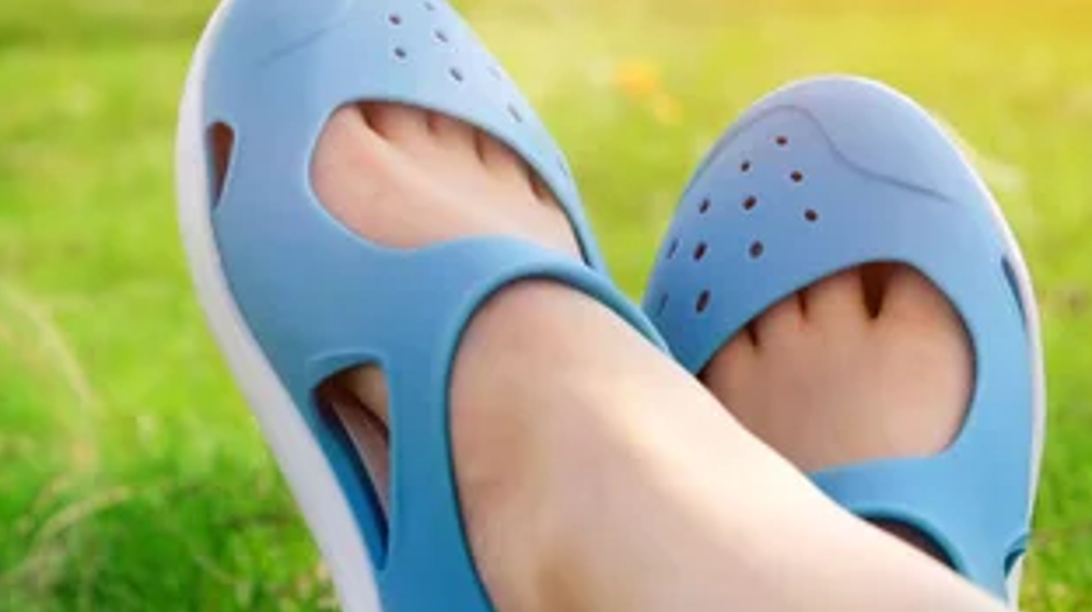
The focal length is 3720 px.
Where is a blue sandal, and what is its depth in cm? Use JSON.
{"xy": [855, 218], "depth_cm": 94.2}
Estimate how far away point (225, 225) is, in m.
0.933
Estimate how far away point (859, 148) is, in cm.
95.9
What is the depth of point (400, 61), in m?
0.977
